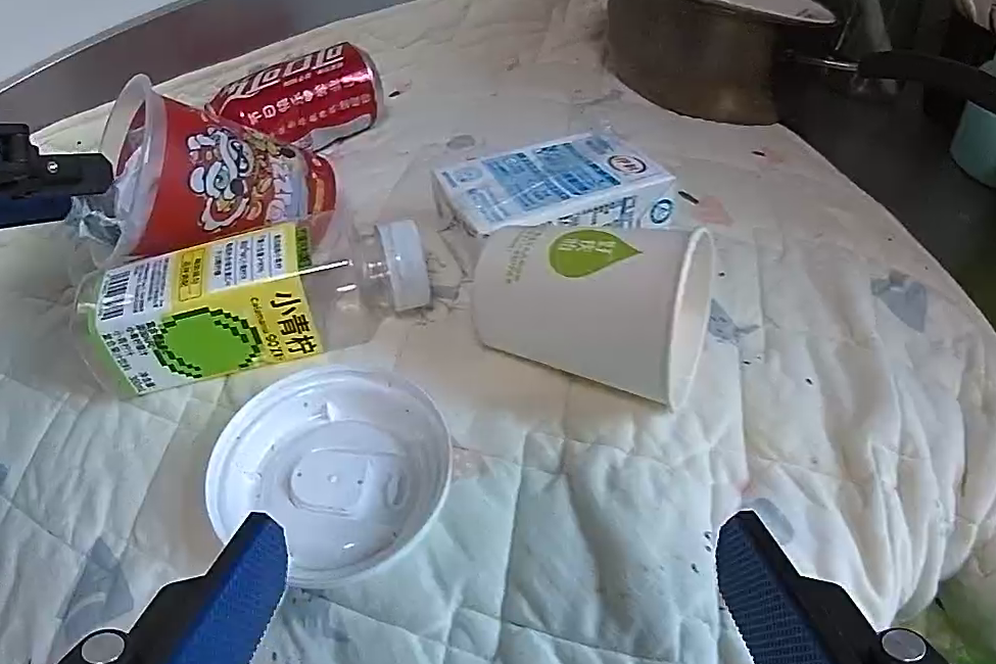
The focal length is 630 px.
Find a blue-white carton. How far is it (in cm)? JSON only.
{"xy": [551, 185], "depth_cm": 29.5}
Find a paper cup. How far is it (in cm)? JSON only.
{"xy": [591, 297], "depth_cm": 22.0}
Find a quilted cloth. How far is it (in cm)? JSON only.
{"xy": [602, 629], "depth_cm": 19.5}
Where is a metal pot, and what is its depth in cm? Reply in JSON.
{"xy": [704, 47], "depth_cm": 38.0}
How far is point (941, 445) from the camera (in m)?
0.224
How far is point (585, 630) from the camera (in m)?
0.195
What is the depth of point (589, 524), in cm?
22.1
